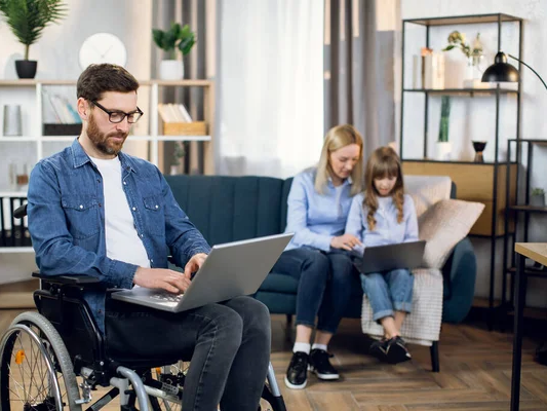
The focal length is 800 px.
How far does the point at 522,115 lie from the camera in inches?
173

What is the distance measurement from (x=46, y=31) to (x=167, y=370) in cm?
322

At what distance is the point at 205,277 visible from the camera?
1935mm

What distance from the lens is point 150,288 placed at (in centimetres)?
215

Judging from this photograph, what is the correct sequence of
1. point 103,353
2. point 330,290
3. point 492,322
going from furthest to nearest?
point 492,322 → point 330,290 → point 103,353

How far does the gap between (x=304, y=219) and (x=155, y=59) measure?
1.98 metres

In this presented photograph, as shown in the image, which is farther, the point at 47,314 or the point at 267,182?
the point at 267,182

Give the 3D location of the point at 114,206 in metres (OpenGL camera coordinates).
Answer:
(-0.45, 0.00, -2.27)

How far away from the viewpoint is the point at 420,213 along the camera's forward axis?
12.6 feet

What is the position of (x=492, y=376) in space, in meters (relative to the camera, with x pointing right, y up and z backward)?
(0.91, -0.71, -3.36)

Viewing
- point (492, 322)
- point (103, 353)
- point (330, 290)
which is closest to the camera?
point (103, 353)

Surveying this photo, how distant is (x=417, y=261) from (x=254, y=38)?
2196mm

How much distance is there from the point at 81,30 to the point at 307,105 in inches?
59.1

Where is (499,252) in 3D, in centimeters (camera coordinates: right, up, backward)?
(126, -26, -451)

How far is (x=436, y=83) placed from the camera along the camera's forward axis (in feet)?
14.6

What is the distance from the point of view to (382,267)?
3386mm

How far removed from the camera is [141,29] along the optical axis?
16.8 feet

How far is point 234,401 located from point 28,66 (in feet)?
10.0

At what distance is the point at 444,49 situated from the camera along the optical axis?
14.3 ft

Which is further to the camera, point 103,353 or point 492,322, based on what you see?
point 492,322

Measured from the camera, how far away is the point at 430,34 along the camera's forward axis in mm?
4709

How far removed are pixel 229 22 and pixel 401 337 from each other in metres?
2.56

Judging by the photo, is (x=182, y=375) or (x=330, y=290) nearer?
(x=182, y=375)
